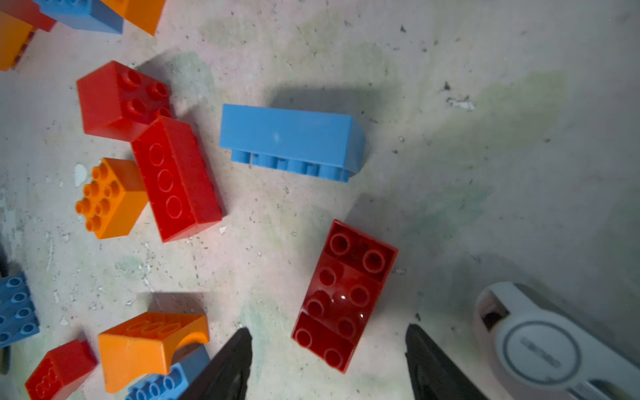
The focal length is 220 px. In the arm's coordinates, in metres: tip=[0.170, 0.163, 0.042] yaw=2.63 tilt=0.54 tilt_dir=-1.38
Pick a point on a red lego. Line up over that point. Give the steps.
Red lego: at (342, 297)
Going straight down, the gripper lands at: (334, 318)
Gap right in the image ~ 0.004 m
Gap up in the image ~ 0.010 m
Image right, in the arm's axes = (cos(yaw), sin(yaw)) = (cos(2.63), sin(2.63)) = (-0.872, 0.490)
Image up, in the arm's axes = (-sin(yaw), cos(yaw)) = (-0.490, -0.872)
Move = gap right * image right + gap up * image up = 0.004 * (-0.872, 0.490) + 0.010 * (-0.490, -0.872) = (-0.008, -0.007) m
Target = tip + move = (0.170, 0.163) + (-0.008, -0.007) = (0.162, 0.156) m
Length of the move = sqrt((-0.008)**2 + (-0.007)**2) = 0.011 m
Lined up already (within 0.02 m)? 0.011 < 0.02, so yes
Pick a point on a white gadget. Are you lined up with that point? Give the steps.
White gadget: at (540, 346)
Going straight down, the gripper lands at: (334, 318)
Gap right in the image ~ 0.075 m
Gap up in the image ~ 0.008 m (as if seen from straight overhead; perspective puts the point's pixel below the landing spot)
Image right, in the arm's axes = (cos(yaw), sin(yaw)) = (cos(2.63), sin(2.63)) = (-0.872, 0.490)
Image up, in the arm's axes = (-sin(yaw), cos(yaw)) = (-0.490, -0.872)
Move = gap right * image right + gap up * image up = 0.075 * (-0.872, 0.490) + 0.008 * (-0.490, -0.872) = (-0.069, 0.030) m
Target = tip + move = (0.170, 0.163) + (-0.069, 0.030) = (0.101, 0.193) m
Length of the move = sqrt((-0.069)**2 + 0.030**2) = 0.075 m
Lined up (within 0.02 m)? 0.075 >= 0.02, so no
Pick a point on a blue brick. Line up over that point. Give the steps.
Blue brick: at (291, 142)
Going straight down, the gripper lands at: (334, 318)
Gap right in the image ~ -0.015 m
Gap up in the image ~ 0.076 m
Image right, in the arm's axes = (cos(yaw), sin(yaw)) = (cos(2.63), sin(2.63)) = (-0.872, 0.490)
Image up, in the arm's axes = (-sin(yaw), cos(yaw)) = (-0.490, -0.872)
Move = gap right * image right + gap up * image up = -0.015 * (-0.872, 0.490) + 0.076 * (-0.490, -0.872) = (-0.024, -0.074) m
Target = tip + move = (0.170, 0.163) + (-0.024, -0.074) = (0.146, 0.089) m
Length of the move = sqrt((-0.024)**2 + (-0.074)**2) = 0.078 m
Lined up already (within 0.02 m)? 0.078 >= 0.02, so no
